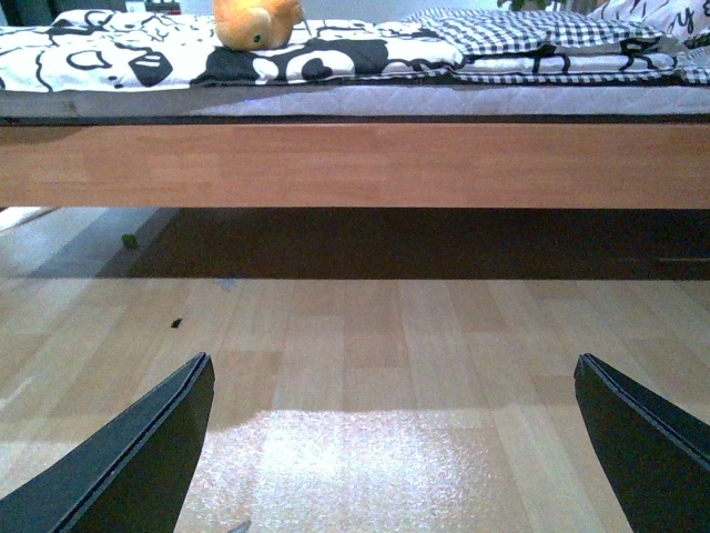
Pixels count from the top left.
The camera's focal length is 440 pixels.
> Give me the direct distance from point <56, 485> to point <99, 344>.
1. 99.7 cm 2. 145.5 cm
1
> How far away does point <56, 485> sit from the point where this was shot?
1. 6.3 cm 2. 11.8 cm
1
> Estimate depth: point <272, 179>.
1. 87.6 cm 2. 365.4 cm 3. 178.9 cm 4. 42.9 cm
1
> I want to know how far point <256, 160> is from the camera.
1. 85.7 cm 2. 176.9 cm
1
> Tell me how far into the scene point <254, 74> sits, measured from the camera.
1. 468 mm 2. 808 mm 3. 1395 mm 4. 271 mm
2
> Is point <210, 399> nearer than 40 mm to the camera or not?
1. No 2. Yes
1
